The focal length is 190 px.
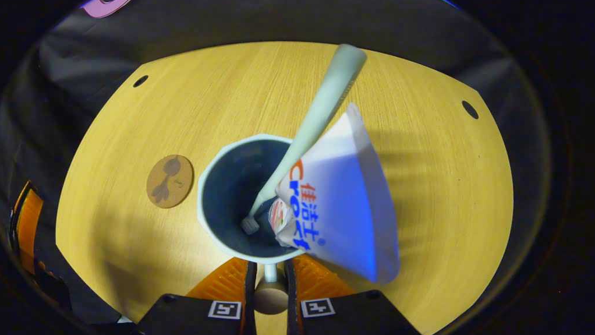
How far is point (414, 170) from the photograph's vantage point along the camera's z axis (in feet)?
0.77

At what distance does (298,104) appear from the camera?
28.0 centimetres

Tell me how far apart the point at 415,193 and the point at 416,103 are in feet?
0.67

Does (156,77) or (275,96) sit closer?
(275,96)

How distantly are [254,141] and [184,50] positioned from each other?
52.8cm

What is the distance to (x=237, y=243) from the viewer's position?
0.10 m

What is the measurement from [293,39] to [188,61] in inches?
11.23

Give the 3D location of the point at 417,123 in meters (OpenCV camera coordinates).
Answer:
(0.212, -0.087, 0.269)

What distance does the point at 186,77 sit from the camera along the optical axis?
0.33 metres

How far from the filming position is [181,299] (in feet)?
0.17

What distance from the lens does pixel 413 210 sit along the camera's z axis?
0.21 m

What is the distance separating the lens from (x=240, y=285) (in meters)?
0.08

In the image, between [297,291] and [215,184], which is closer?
[297,291]

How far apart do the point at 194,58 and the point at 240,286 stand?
0.56m

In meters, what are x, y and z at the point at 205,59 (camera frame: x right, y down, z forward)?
(-0.218, -0.320, 0.359)

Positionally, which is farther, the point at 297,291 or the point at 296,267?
the point at 296,267

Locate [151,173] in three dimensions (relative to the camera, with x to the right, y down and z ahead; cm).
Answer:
(-22.8, 0.9, 22.8)

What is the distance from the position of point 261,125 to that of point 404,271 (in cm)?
30.9

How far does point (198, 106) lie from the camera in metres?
0.28

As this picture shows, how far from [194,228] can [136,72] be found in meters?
0.67

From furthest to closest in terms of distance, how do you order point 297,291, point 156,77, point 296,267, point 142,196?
1. point 156,77
2. point 142,196
3. point 296,267
4. point 297,291

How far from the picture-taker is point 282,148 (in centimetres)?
11.5

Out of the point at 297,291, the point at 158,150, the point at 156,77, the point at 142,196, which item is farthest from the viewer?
the point at 156,77
